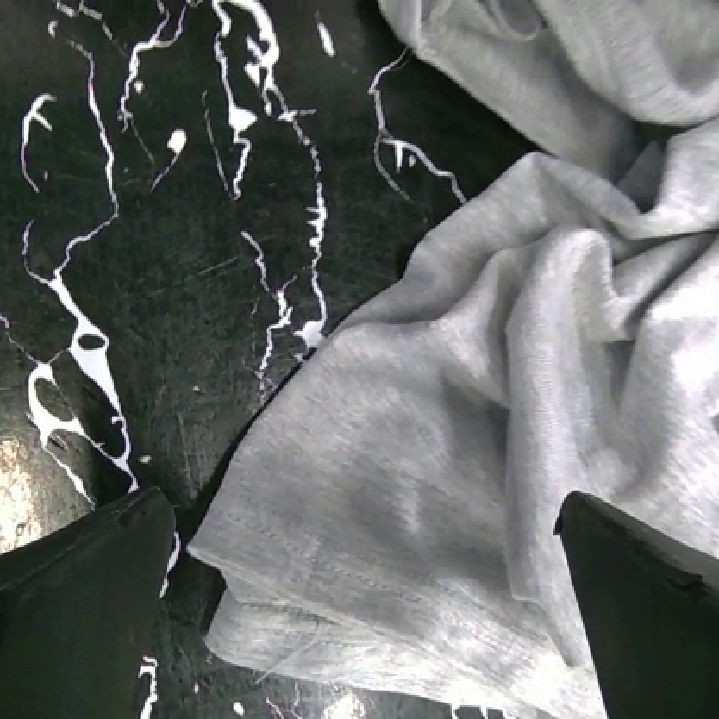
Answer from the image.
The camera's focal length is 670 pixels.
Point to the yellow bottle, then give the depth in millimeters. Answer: I don't see any yellow bottle in this image.
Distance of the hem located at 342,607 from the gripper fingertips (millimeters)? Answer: 54 mm away.
